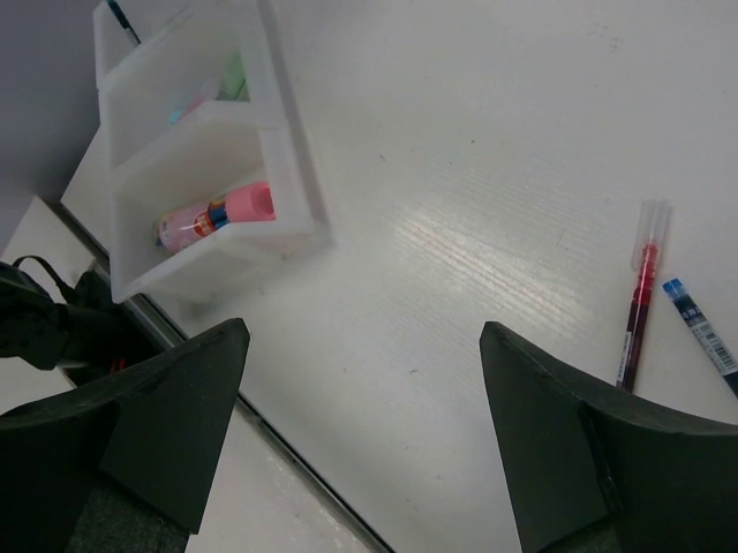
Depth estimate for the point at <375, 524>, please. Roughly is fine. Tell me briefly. Close to 0.32m.
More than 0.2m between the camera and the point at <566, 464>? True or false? False.
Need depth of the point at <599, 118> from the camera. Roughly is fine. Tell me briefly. Roughly 0.31m.
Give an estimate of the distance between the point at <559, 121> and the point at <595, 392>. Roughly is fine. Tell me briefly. Roughly 0.28m.
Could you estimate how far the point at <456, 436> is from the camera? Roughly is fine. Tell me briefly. That's 0.31m.
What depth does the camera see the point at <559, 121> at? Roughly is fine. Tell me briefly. The point at <559, 121> sits about 0.32m away.
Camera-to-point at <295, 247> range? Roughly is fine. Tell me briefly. 0.39m.
